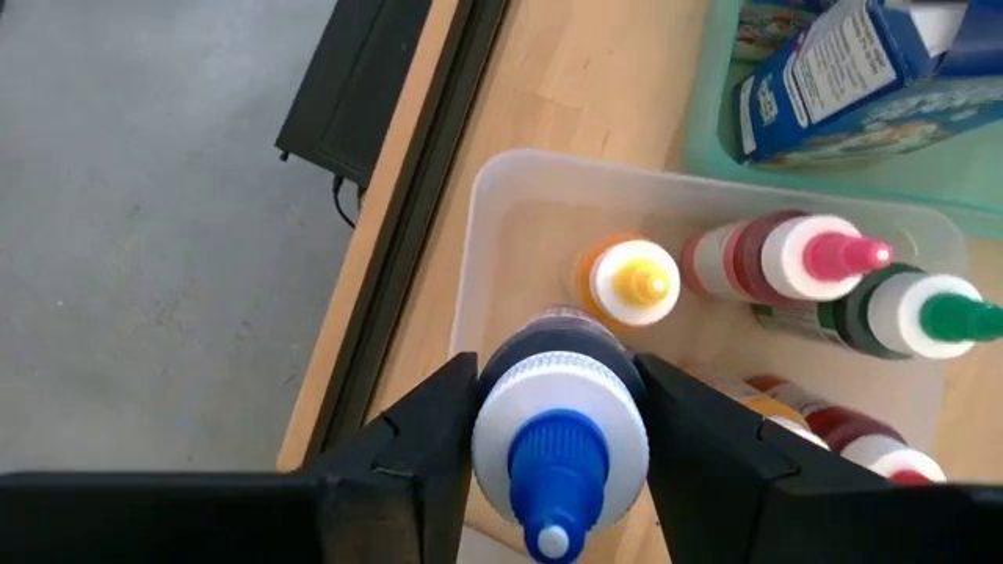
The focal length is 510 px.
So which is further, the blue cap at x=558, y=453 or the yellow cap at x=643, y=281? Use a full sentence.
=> Of the blue cap at x=558, y=453 and the yellow cap at x=643, y=281, the one sitting further away is the yellow cap.
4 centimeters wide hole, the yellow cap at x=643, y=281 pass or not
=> yes
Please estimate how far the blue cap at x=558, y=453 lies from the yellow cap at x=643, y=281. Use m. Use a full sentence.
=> Going straight from the blue cap at x=558, y=453 to the yellow cap at x=643, y=281 covers 0.09 meters.
